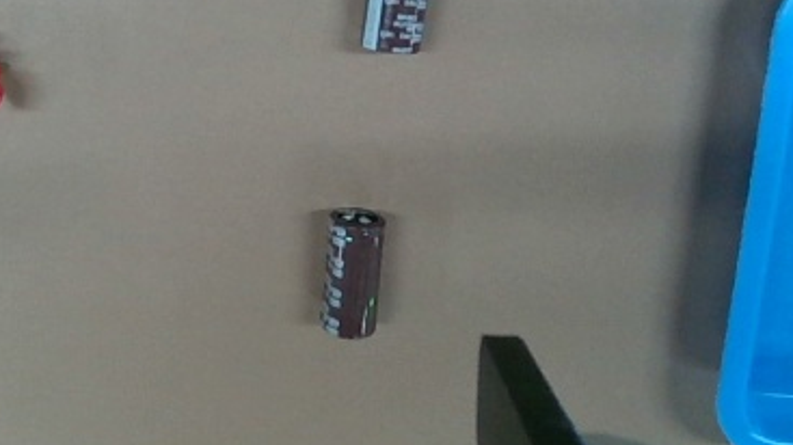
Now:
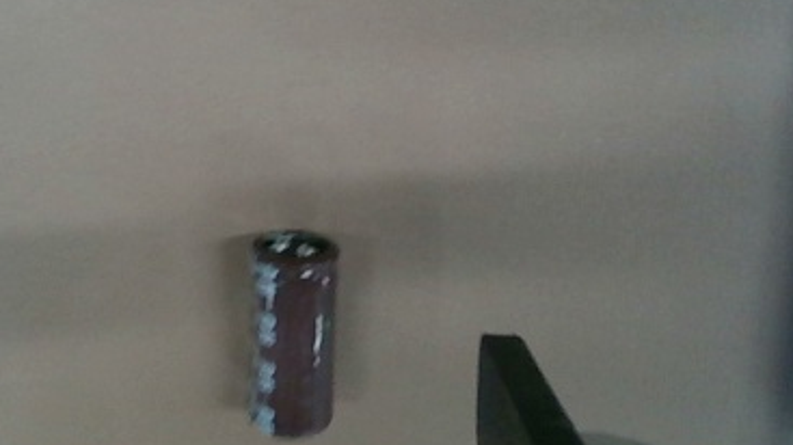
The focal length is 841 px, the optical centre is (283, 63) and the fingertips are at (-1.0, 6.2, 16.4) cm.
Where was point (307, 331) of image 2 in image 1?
[364, 272]
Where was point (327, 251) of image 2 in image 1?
[377, 222]
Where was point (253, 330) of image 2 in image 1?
[328, 268]
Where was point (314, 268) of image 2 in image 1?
[369, 231]
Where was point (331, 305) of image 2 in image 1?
[379, 256]
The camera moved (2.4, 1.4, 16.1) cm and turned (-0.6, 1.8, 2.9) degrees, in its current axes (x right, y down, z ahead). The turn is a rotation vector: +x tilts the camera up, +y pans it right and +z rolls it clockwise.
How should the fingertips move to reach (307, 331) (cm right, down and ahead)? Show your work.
In image 1: (364, 272)
Lens distortion: small
With the camera's turn undone = (364, 272) rotated by (0.6, -1.8, -2.9) degrees = (347, 258)
Shift in y = 258 - 331 = -73 px
Pixels from centre = 258 - 63 = 195 px
Depth = (focal length × move down - pixels from centre × move ahead) / shift = (841 × 1.4 - 195 × 16.1) / (-73) = (1177.4 - 3139.5) / (-73) = -1962.1 / (-73) = 26.9 cm
Right of the camera = (x - centre x) × depth / focal length = (307 - 283) × 26.9 / 841 = 0.8 cm
Down from the camera = (y - centre y) × depth / focal length = (331 - 63) × 26.9 / 841 = 8.6 cm
Offset = (right, down, depth) - fingertips = (0.8, 8.6, 26.9) - (-1.0, 6.2, 16.4) = (1.8, 2.4, 10.5) cm
Between the fingers? no
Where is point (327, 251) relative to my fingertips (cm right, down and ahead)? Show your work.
In image 1: (377, 222)
Lens distortion: small
With the camera's turn undone = (377, 222) rotated by (0.6, -1.8, -2.9) degrees = (358, 208)
Shift in y = 208 - 251 = -43 px
Pixels from centre = 208 - 63 = 145 px
Depth = (focal length × move down - pixels from centre × move ahead) / shift = (841 × 1.4 - 145 × 16.1) / (-43) = (1177.4 - 2334.5) / (-43) = -1157.1 / (-43) = 26.9 cm
Right of the camera = (x - centre x) × depth / focal length = (327 - 283) × 26.9 / 841 = 1.4 cm
Down from the camera = (y - centre y) × depth / focal length = (251 - 63) × 26.9 / 841 = 6.0 cm
Offset = (right, down, depth) - fingertips = (1.4, 6.0, 26.9) - (-1.0, 6.2, 16.4) = (2.4, -0.2, 10.5) cm
Between the fingers? no
